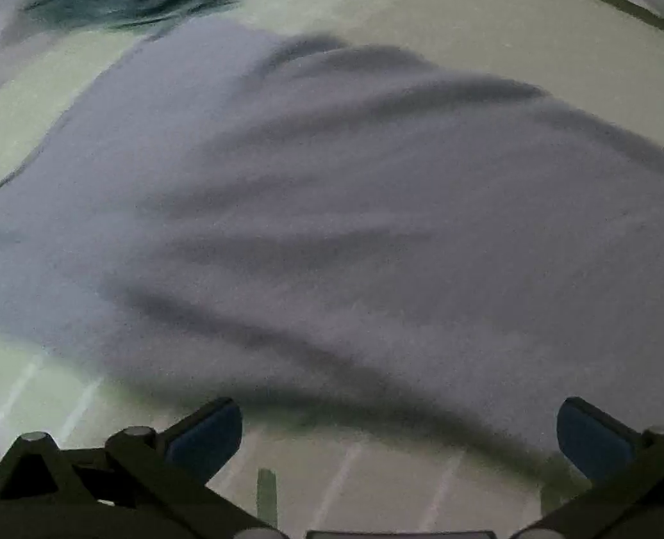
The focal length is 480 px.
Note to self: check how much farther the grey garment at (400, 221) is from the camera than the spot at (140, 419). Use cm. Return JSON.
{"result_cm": 5.0}
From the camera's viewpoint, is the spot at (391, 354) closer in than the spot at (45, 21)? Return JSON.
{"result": true}
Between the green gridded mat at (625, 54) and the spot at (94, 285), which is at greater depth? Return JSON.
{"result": "green gridded mat at (625, 54)"}
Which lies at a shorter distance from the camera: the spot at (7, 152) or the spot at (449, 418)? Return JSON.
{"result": "spot at (449, 418)"}
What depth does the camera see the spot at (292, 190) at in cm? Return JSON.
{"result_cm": 23.8}
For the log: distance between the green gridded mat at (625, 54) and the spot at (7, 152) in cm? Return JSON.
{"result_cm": 48.9}
